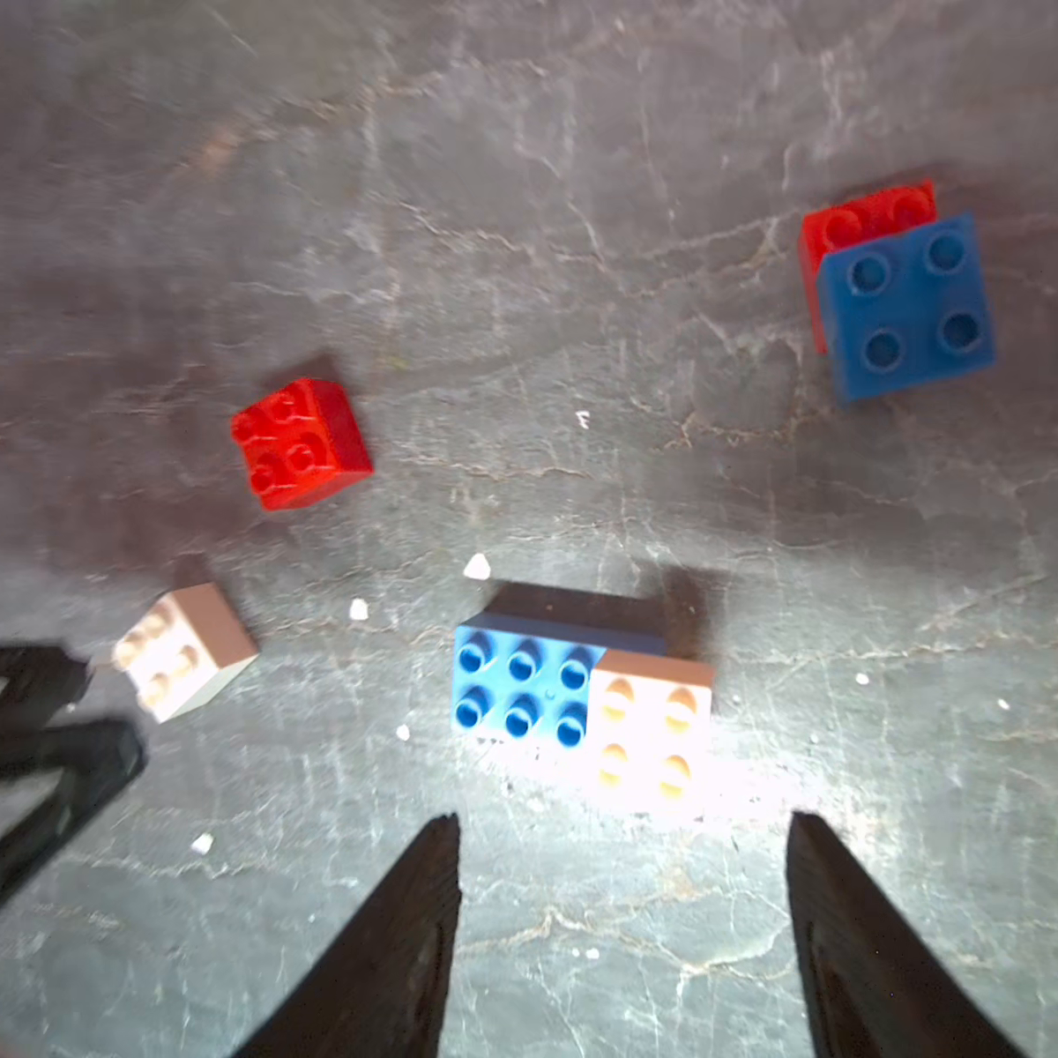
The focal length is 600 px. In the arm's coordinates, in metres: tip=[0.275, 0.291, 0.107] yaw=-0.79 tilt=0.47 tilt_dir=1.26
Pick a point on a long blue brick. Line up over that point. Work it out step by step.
Long blue brick: at (520, 696)
Spot straight below the gripper: (671, 722)
Error right in the picture: about -0.048 m
Error up in the picture: about -0.003 m
Picture right, in the arm's axes = (cos(yaw), sin(yaw)) = (cos(-0.79), sin(-0.79)) = (0.704, -0.710)
Picture up, in the arm's axes = (-sin(yaw), cos(yaw)) = (0.710, 0.704)
Move = error right * picture right + error up * picture up = -0.048 * (0.704, -0.710) + (-0.003) * (0.710, 0.704) = (-0.036, 0.032) m
Goal = tip + move = (0.275, 0.291) + (-0.036, 0.032) = (0.239, 0.323) m
Distance to move = sqrt((-0.036)^2 + 0.032^2) = 0.048 m
Lined up to begin with (within 0.02 m)? 0.048 >= 0.02, so no
